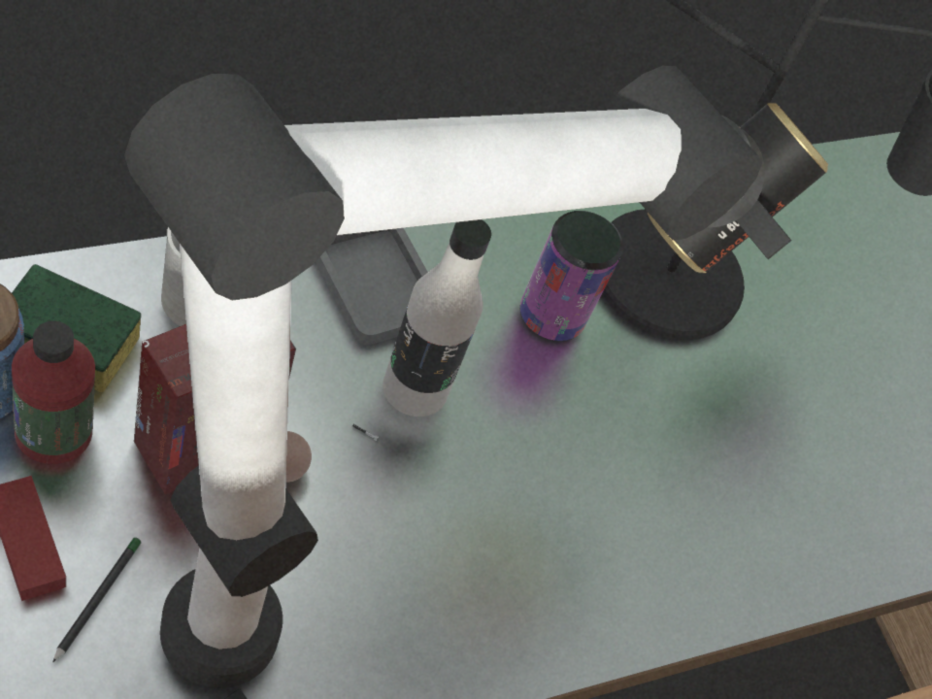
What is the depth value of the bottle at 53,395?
1.15 m
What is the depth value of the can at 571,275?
1.33 m
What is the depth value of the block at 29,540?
1.17 m
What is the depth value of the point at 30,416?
1.18 m
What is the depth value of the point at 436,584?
1.25 m
